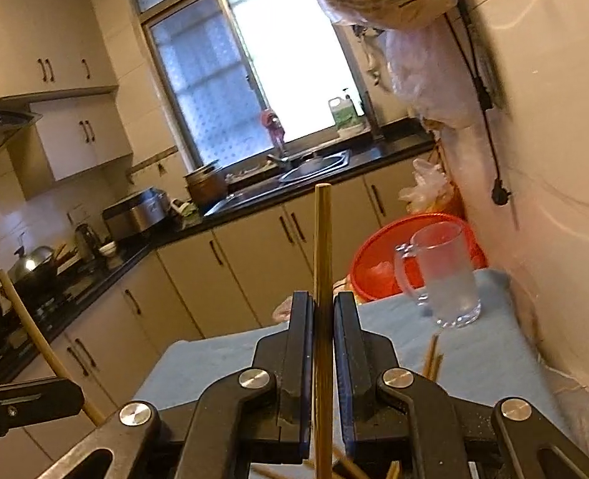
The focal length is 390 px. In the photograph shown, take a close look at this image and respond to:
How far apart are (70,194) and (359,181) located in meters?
1.692

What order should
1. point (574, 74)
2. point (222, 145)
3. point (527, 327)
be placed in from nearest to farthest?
point (574, 74), point (527, 327), point (222, 145)

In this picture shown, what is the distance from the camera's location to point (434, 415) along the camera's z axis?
0.069 m

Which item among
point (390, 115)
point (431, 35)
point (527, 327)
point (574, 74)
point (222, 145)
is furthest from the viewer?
point (222, 145)

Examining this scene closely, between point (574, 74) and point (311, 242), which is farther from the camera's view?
point (311, 242)

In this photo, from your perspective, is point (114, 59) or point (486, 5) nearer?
point (486, 5)

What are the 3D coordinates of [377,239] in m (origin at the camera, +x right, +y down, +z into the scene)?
(0.236, 0.002, 1.078)

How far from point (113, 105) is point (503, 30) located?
92.19 inches

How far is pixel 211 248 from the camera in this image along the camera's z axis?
1813 millimetres

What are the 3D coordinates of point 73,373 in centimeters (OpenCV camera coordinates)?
(-79.8, 49.7, 115.7)

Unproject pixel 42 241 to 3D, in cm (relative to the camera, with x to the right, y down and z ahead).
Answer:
(-136.2, 4.6, 174.1)

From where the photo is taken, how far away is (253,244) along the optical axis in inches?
69.57

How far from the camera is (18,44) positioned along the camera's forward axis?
1.310 m

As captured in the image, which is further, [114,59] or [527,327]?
[114,59]

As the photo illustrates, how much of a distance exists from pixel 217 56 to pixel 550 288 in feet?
7.185

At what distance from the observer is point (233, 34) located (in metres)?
2.020

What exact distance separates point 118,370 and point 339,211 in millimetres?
1156

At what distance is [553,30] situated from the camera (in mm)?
286

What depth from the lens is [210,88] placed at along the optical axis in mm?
2216

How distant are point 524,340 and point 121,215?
183.7cm

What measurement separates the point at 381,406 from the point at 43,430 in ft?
4.422

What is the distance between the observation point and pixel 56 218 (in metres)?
1.876

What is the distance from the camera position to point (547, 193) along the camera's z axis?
48.5 cm
